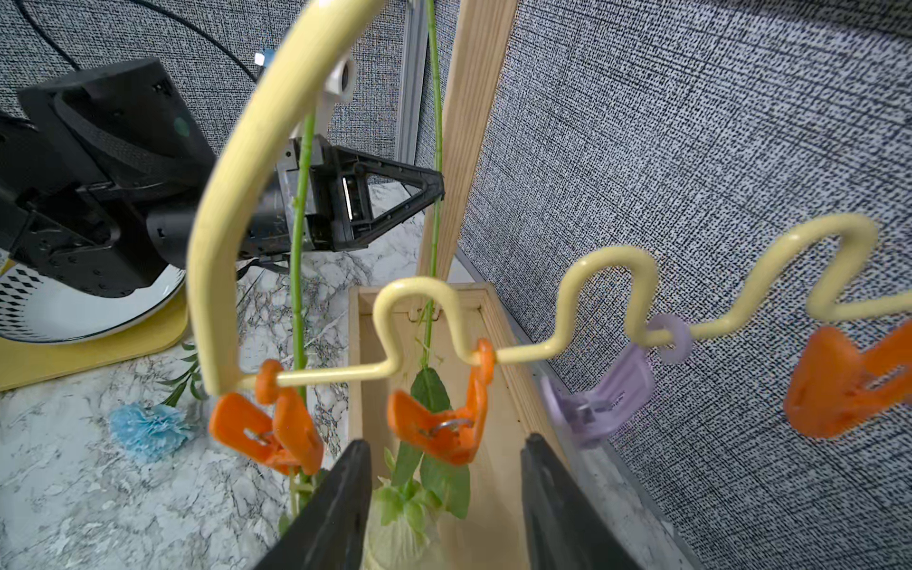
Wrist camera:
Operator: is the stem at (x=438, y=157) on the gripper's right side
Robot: No.
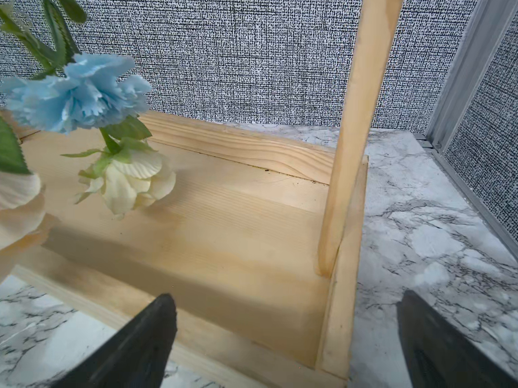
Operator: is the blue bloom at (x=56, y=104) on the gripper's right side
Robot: No.
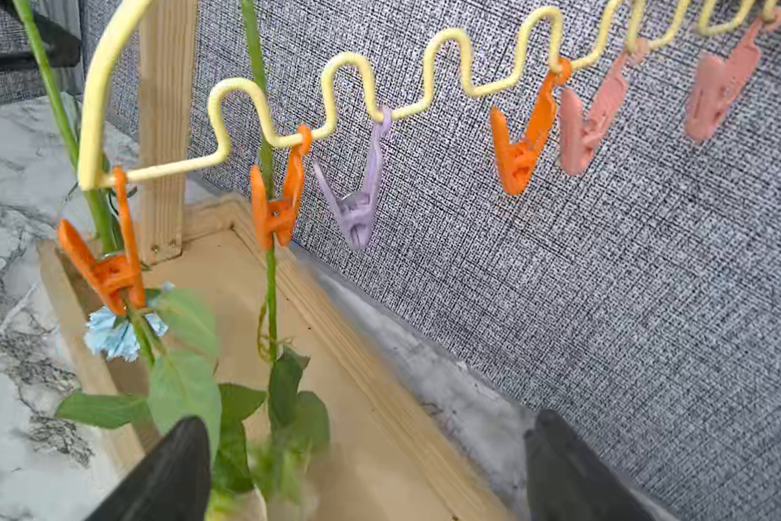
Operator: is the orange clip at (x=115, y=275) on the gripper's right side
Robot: No.
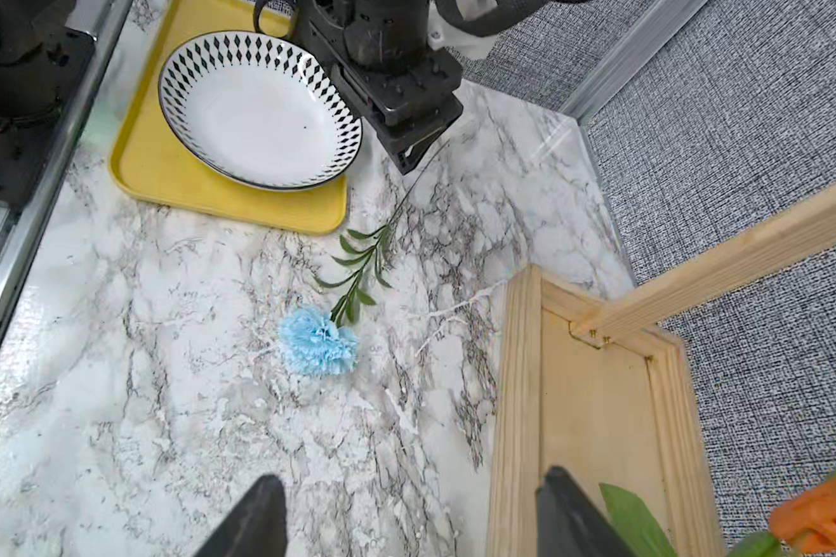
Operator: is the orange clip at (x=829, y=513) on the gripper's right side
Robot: Yes.
